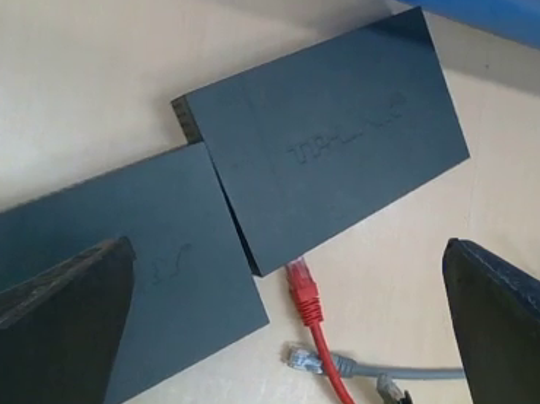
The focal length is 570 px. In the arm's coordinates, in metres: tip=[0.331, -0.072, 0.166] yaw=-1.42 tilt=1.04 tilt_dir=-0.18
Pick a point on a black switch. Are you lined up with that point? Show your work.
Black switch: pixel (329, 142)
Going straight down, the gripper lands at: (161, 238)
Error right in the picture ≈ 0.090 m
Error up in the picture ≈ 0.051 m
Picture right, in the arm's axes = (cos(yaw), sin(yaw)) = (cos(-1.42), sin(-1.42)) = (0.150, -0.989)
Picture up, in the arm's axes = (-sin(yaw), cos(yaw)) = (0.989, 0.150)
Move = error right * picture right + error up * picture up = 0.090 * (0.150, -0.989) + 0.051 * (0.989, 0.150) = (0.064, -0.081) m
Target = tip + move = (0.331, -0.072) + (0.064, -0.081) = (0.395, -0.153) m
Length of the move = sqrt(0.064^2 + (-0.081)^2) = 0.103 m
Lined up (within 0.02 m)? 0.103 >= 0.02, so no
